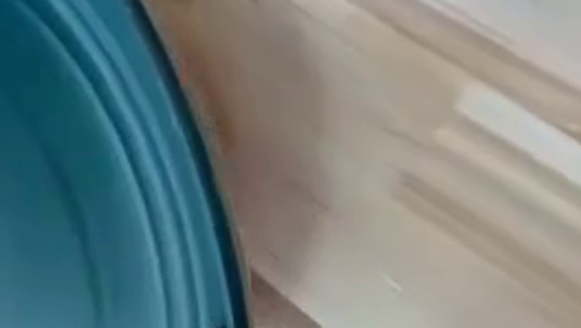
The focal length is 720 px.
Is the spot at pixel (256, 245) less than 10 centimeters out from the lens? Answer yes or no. No
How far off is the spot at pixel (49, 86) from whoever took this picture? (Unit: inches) I'd say 4.9 inches.
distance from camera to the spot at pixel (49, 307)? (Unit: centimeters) Close to 13.2 centimeters.
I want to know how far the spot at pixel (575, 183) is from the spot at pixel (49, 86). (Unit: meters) Looks like 0.141 meters.
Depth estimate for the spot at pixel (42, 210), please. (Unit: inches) It's roughly 5.1 inches from the lens.
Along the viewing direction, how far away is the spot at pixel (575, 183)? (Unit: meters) The spot at pixel (575, 183) sits about 0.200 meters away.
